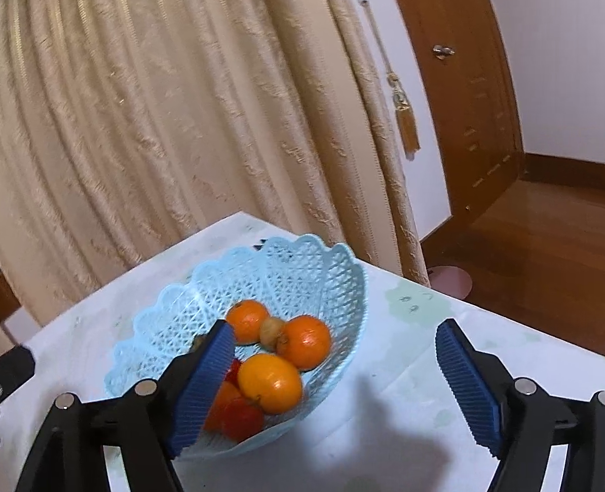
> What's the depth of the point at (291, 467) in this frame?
Roughly 14.7 cm from the viewpoint.
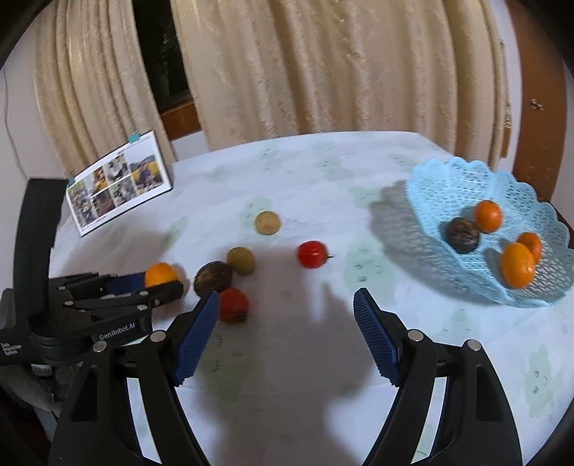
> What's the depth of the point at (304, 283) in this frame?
Roughly 18.7 cm from the viewpoint.
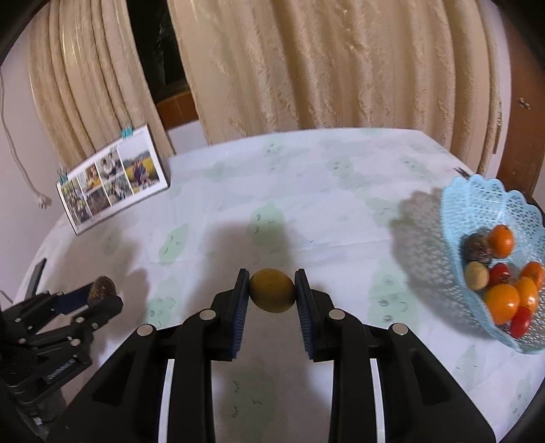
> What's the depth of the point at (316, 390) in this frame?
Roughly 10.9 cm from the viewpoint.
